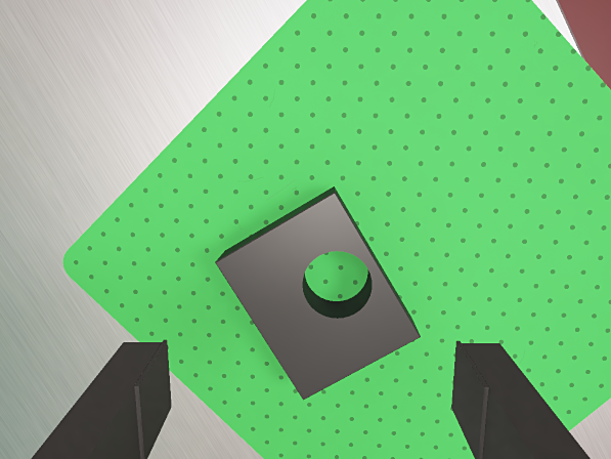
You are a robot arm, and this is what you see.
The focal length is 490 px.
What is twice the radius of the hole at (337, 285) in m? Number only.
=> 0.033
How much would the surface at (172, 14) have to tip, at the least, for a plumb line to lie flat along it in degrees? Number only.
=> 90
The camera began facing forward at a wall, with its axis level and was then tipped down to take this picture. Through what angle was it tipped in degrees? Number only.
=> 78
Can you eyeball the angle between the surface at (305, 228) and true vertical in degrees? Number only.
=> 90
